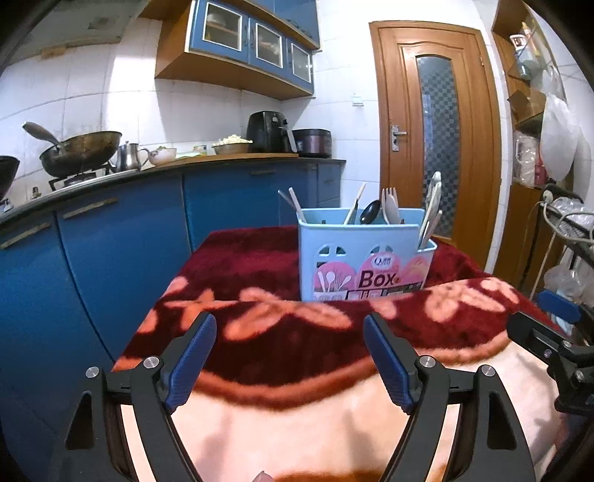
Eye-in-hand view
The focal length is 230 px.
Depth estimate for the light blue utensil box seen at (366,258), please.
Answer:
0.260 metres
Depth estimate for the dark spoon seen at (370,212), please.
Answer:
0.280 metres
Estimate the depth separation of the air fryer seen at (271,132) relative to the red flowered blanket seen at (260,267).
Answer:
0.757 metres
